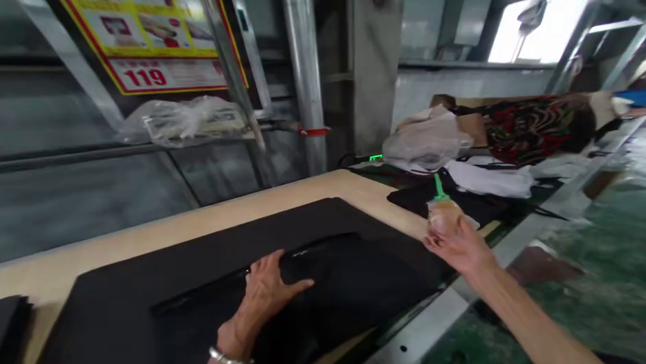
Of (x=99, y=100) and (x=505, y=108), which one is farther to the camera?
(x=99, y=100)

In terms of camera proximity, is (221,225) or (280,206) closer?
(221,225)

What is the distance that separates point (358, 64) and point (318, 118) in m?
0.341

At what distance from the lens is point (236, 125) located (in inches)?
29.86

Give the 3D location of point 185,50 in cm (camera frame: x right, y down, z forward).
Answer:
(-54.5, -69.2, 95.3)

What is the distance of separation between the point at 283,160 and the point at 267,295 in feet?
5.071

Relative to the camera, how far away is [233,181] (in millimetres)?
1711

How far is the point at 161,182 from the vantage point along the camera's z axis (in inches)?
50.90

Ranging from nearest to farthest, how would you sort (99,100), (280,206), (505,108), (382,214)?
(382,214)
(280,206)
(505,108)
(99,100)

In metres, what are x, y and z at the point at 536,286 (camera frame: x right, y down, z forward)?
(0.987, 0.640, 0.954)

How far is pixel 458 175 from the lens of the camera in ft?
2.340

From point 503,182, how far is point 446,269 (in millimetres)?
407

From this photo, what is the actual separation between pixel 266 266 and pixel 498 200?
63.7cm

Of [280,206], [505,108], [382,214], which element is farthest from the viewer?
[505,108]

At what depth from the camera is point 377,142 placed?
1.261 meters

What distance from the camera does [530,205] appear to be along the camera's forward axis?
569 millimetres

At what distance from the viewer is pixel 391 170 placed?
0.921m

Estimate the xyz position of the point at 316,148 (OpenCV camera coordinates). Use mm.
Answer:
(-34, -228, 1162)

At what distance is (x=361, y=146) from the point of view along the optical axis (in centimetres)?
124.8

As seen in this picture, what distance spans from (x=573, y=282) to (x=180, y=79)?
211.5 centimetres

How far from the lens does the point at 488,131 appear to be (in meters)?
0.776

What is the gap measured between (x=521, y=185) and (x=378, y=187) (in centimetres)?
37.3
